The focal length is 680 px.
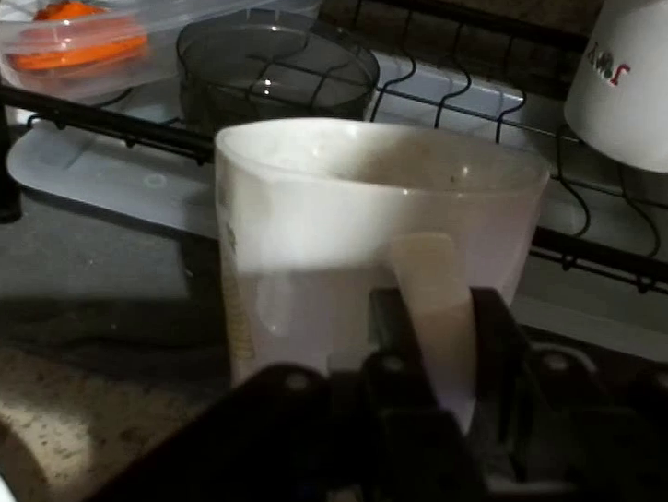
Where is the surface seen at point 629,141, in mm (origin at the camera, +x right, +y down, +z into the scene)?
(170, -63, 396)

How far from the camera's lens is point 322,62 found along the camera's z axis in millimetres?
395

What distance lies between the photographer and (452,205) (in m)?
0.163

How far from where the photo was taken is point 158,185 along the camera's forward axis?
33.4 centimetres

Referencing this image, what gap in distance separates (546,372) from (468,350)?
26 millimetres

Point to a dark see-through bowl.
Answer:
(276, 61)

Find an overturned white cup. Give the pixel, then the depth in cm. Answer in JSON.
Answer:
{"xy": [664, 61], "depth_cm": 36.2}

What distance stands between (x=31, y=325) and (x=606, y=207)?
0.997ft

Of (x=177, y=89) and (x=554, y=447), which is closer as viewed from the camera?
(x=554, y=447)

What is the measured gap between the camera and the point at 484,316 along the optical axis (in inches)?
6.03

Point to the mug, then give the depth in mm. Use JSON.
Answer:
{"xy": [313, 238], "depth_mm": 168}

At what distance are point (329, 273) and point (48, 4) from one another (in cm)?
38.1

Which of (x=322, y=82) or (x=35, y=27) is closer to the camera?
(x=35, y=27)

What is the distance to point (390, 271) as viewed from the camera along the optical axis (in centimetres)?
16.9

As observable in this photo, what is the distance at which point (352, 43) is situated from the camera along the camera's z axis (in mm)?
377

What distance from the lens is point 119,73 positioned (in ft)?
1.189

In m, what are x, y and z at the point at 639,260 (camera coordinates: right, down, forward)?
(0.135, 0.004, 0.305)

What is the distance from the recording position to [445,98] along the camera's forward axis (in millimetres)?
438

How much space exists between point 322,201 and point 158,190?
0.620 feet

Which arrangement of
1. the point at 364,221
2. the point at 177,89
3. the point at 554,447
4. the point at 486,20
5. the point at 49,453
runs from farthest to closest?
the point at 486,20, the point at 177,89, the point at 49,453, the point at 364,221, the point at 554,447
